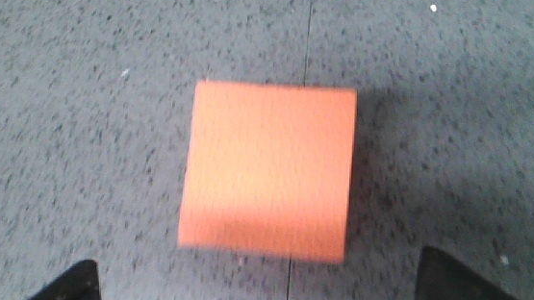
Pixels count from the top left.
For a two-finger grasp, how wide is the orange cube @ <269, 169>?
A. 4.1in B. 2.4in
B

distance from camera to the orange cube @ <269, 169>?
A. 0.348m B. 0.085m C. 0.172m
C

